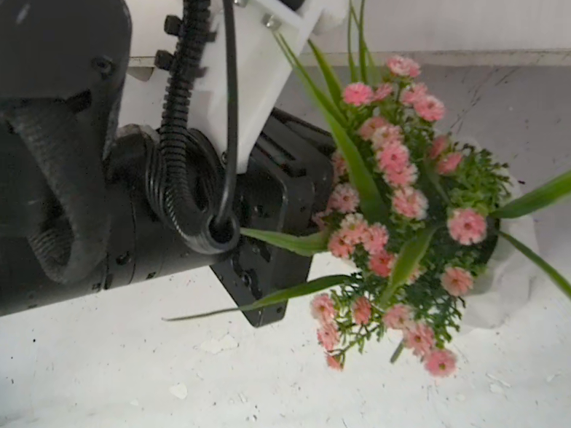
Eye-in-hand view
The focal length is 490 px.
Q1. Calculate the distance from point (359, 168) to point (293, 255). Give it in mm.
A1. They're about 40 millimetres apart.

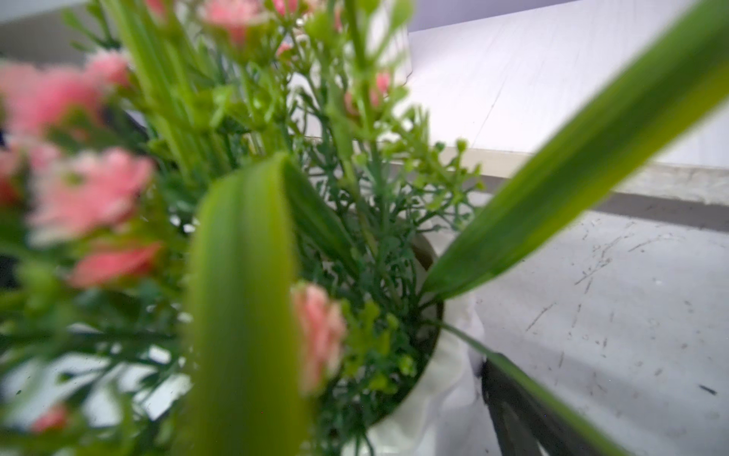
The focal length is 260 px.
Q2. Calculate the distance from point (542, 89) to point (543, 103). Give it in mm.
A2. They're about 15 millimetres apart.

